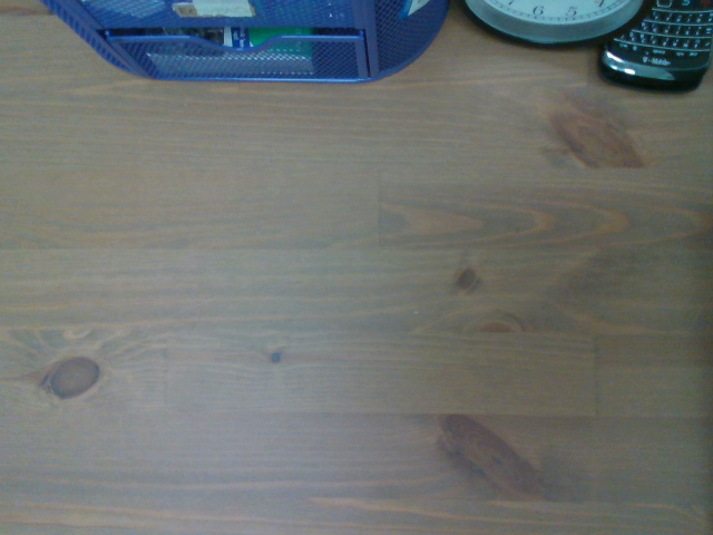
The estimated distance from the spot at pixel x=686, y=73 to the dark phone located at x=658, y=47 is 21 millimetres.
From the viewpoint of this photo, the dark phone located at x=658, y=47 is 375 millimetres away.
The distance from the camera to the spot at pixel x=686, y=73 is 375 millimetres.
